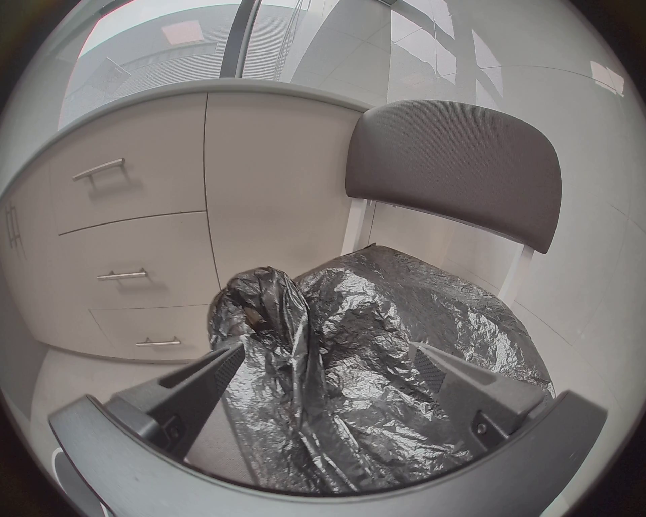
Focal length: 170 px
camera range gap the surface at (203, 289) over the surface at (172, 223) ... 8 centimetres
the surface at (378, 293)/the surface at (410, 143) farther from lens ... The surface at (410, 143)
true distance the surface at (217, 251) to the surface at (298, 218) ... 18 centimetres
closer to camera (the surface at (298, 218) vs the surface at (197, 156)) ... The surface at (197, 156)
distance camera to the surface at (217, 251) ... 32 centimetres
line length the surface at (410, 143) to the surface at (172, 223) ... 45 centimetres
